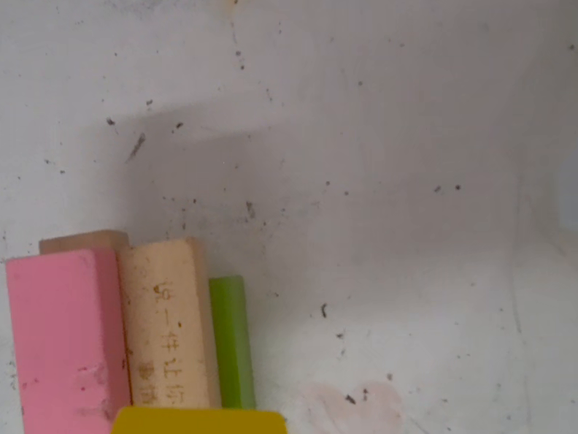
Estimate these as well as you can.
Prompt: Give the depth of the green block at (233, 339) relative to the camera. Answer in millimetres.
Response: 151 millimetres

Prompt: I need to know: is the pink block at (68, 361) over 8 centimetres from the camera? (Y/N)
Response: Y

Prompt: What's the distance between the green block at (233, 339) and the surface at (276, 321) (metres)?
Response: 0.029 metres

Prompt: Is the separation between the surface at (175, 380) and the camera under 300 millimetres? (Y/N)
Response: Y

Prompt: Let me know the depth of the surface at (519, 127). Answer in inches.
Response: 7.0 inches

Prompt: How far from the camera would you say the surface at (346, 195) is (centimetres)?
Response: 18.0 centimetres

